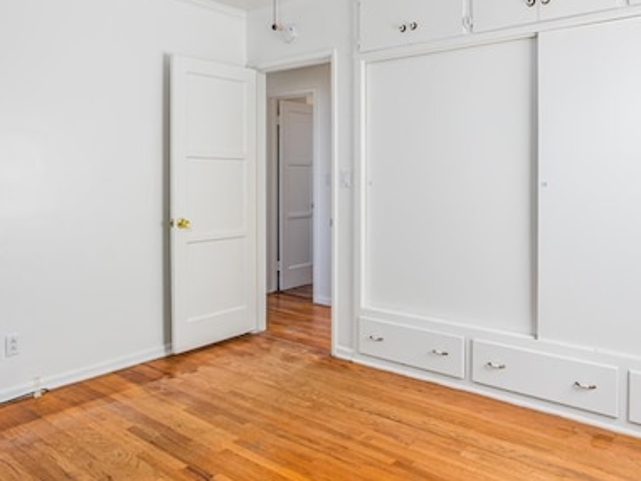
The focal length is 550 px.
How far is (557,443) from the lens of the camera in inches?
106

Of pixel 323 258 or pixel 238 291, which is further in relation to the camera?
pixel 323 258

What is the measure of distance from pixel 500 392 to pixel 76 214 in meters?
2.71

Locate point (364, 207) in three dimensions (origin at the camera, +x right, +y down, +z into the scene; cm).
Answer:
(29, -23, 371)

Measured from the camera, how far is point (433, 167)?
133 inches

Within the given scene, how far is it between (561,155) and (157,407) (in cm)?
255

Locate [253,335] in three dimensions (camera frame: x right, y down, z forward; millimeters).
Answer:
(-540, 744, 4405)

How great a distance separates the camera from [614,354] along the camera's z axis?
2807 mm

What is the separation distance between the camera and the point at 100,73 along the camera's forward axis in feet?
11.0

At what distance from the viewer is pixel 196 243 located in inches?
154

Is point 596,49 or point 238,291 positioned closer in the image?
point 596,49

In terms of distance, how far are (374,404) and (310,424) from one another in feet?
1.45

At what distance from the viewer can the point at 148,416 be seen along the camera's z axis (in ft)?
9.63

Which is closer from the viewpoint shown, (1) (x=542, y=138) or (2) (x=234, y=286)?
(1) (x=542, y=138)

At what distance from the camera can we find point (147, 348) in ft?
12.5

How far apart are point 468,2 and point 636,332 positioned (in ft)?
6.47

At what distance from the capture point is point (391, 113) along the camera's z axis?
3532 mm

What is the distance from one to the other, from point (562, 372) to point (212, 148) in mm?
2655

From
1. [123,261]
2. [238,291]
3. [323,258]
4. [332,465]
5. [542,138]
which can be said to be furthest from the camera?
[323,258]

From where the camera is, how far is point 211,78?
153 inches

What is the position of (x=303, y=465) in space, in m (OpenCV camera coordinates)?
(-0.08, 0.97, 2.47)

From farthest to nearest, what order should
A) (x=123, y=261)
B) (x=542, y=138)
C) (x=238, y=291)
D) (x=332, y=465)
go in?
1. (x=238, y=291)
2. (x=123, y=261)
3. (x=542, y=138)
4. (x=332, y=465)

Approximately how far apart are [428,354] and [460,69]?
1733mm
